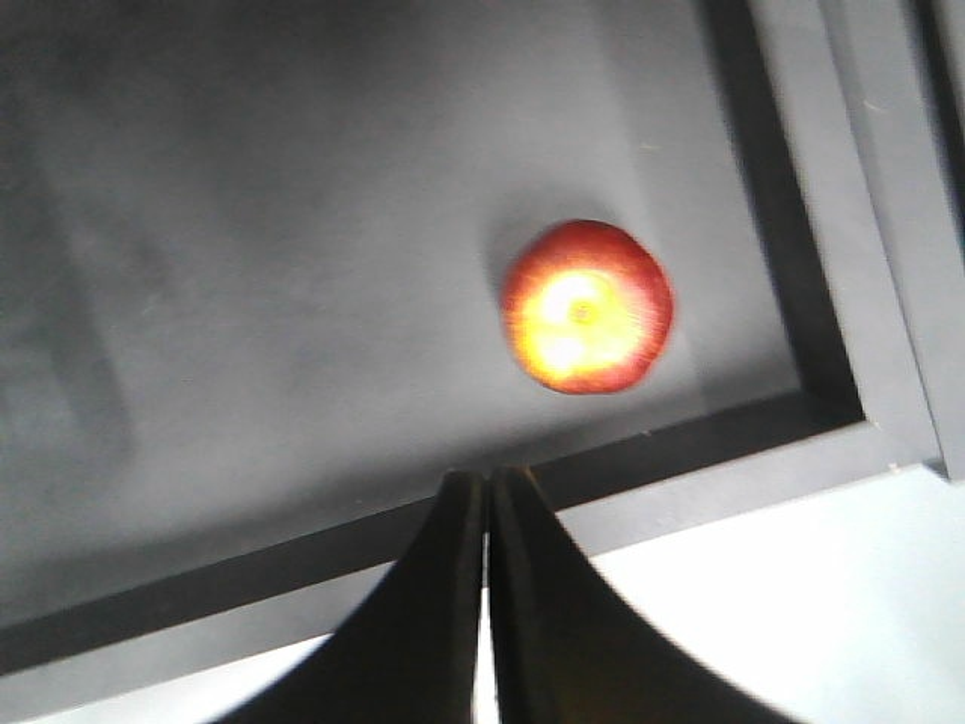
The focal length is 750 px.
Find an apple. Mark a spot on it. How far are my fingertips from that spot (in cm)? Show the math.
Where the fingertips would meet: at (485, 524), depth ≈ 12.0 cm
Apple: at (588, 297), depth ≈ 28.7 cm
Ahead = object depth - fingertip depth = 28.7 - 12.0 = 16.7 cm
Right of the fingertips ≈ 4.0 cm
Down from the fingertips ≈ -4.5 cm
Total distance = sqrt(ahead^2 + right^2 + down^2) = sqrt(16.7^2 + 4.0^2 + (-4.5)^2) = 17.8 cm
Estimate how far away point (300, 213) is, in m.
0.345
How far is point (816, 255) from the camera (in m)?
0.286
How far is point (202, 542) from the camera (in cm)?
37.9
